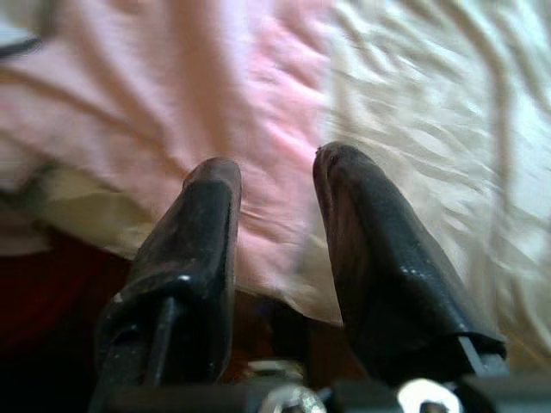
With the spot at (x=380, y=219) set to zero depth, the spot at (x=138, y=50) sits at 21 centimetres.
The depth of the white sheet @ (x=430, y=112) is 29 centimetres.
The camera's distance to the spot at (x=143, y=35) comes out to 28 centimetres.
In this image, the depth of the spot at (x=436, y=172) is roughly 28 centimetres.
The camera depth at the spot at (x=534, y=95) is 29 centimetres.
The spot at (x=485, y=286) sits 28 centimetres from the camera.
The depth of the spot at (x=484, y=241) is 28 centimetres.
